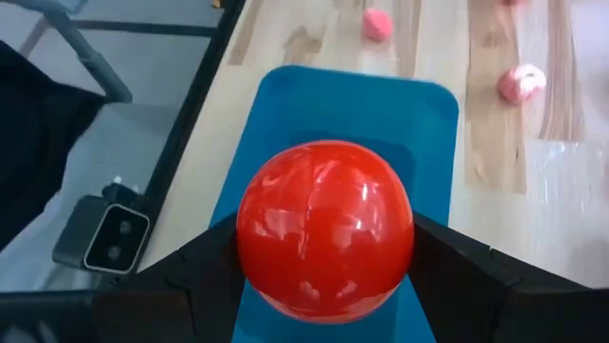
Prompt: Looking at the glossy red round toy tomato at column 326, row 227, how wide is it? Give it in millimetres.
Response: 50 mm

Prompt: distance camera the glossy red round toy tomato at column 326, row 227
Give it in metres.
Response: 0.08 m

